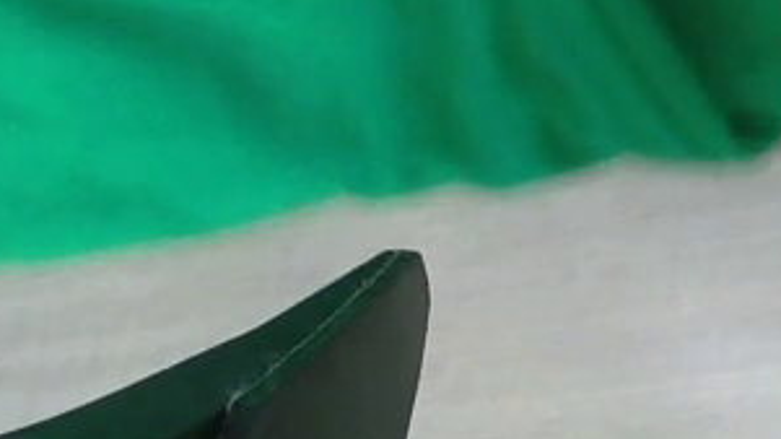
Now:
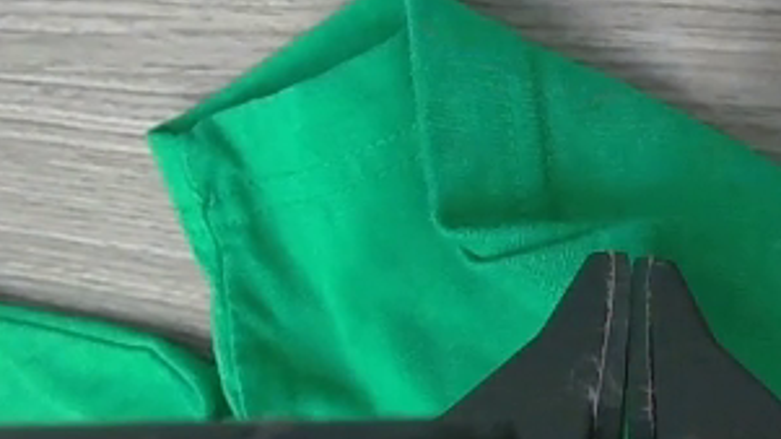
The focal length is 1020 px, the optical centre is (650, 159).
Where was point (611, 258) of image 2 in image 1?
moved
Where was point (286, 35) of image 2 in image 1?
out of view
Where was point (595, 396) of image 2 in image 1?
on the gripper
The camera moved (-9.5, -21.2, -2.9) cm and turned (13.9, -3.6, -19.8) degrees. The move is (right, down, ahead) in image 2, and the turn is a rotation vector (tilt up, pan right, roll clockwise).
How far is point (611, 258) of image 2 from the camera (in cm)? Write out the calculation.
Same point in image 1: it moved, so can't triangulate
Depth by eye ~ 14.4 cm
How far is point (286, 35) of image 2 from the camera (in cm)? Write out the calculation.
Same point in image 1: out of view, so can't triangulate
Depth by eye ~ 20.5 cm
